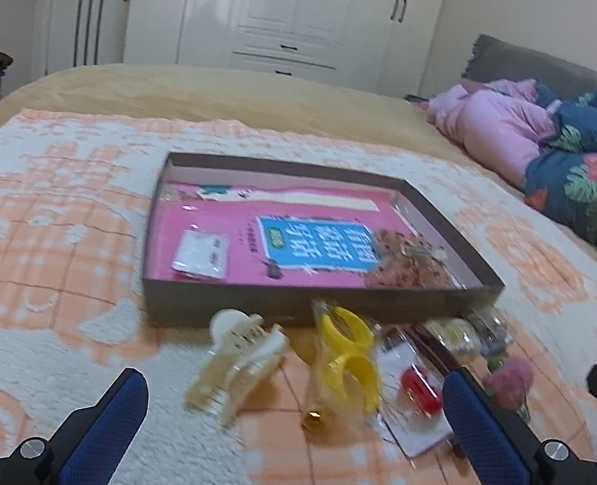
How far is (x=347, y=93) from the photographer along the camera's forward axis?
1534mm

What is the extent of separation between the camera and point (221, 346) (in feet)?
0.58

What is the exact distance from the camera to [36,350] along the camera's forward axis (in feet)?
0.56

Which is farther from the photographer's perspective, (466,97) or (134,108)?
(466,97)

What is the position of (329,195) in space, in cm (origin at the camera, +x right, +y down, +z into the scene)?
(3.8, -5.9, 44.6)

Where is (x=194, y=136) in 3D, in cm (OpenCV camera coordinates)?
(-16.2, -17.1, 54.4)

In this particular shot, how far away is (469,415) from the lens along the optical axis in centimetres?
8.5

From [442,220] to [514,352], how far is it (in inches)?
6.88

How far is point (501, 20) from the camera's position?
1871 millimetres

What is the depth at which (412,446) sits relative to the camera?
0.576 ft

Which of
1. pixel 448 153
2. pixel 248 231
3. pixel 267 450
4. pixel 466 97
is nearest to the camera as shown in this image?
pixel 267 450

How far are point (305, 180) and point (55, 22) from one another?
3.28 m

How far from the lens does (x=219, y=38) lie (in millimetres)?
2271

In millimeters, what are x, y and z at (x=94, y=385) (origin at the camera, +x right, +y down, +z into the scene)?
(-113, 77, 166)

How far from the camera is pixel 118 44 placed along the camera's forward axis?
245.6cm

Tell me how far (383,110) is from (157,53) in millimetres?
1796

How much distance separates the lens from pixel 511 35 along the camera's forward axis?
181.2cm

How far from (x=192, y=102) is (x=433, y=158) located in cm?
56.6

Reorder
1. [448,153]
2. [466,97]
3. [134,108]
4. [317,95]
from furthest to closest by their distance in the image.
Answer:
[317,95], [466,97], [448,153], [134,108]

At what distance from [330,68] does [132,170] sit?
2563 mm

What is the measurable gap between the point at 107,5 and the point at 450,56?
279.8cm

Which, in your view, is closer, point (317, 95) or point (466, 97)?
point (466, 97)

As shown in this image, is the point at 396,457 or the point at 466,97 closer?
the point at 396,457
